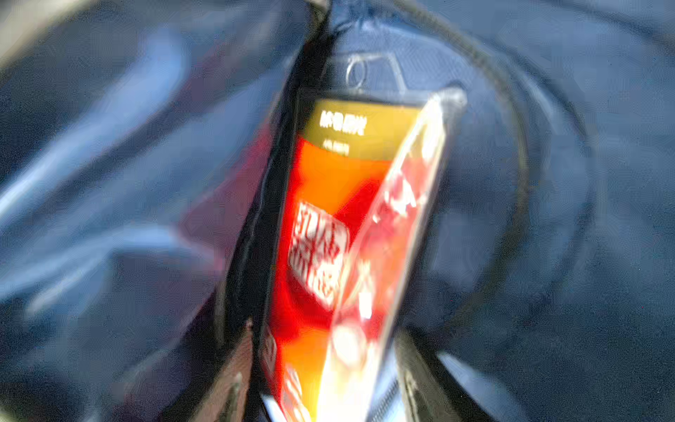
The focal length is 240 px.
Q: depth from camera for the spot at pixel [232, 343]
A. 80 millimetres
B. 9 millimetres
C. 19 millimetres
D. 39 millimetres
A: A.
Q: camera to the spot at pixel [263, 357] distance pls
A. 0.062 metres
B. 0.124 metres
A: B.
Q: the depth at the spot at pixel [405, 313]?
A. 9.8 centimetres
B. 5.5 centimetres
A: A.
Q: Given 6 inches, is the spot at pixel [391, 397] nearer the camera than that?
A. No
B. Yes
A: B.
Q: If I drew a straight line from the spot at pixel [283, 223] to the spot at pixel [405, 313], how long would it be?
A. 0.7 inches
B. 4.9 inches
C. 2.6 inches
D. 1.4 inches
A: C.
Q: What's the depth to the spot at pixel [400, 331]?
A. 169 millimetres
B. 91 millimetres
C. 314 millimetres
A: B.
